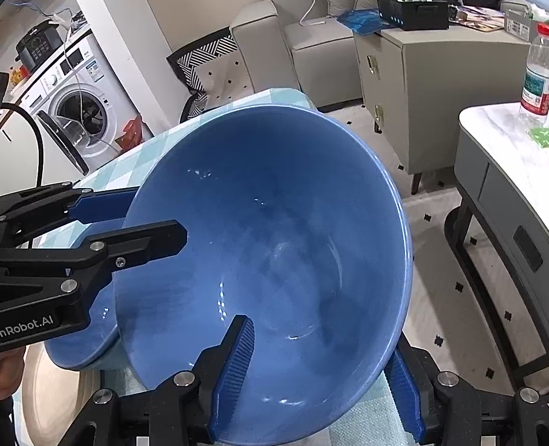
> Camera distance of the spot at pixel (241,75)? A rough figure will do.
About 174 cm.
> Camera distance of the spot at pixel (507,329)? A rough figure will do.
About 47 cm.
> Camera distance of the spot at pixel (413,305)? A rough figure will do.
About 60 cm.
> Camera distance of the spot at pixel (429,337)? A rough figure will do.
About 54 cm.
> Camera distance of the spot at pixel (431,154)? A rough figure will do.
About 64 cm.
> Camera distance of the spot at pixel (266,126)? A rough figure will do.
About 15 cm.
